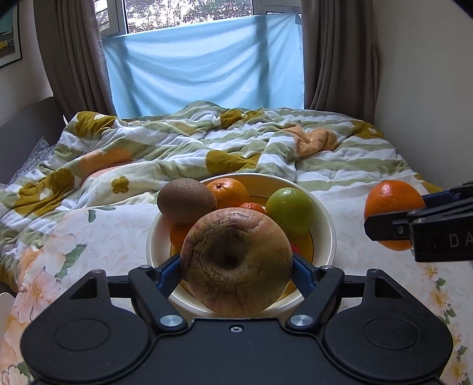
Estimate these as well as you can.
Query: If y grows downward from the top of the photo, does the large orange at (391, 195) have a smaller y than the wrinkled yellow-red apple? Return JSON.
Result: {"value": "yes"}
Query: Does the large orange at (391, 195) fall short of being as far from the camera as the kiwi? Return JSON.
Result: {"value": "yes"}
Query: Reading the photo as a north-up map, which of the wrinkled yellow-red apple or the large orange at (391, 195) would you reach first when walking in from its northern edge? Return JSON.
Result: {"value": "the large orange"}
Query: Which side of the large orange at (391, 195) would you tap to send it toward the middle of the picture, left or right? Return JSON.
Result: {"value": "right"}
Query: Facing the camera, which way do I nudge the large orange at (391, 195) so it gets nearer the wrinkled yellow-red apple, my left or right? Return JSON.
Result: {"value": "right"}
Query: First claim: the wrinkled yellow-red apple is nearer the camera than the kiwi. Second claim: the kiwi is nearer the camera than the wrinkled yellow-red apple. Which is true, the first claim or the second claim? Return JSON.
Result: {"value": "the first claim"}
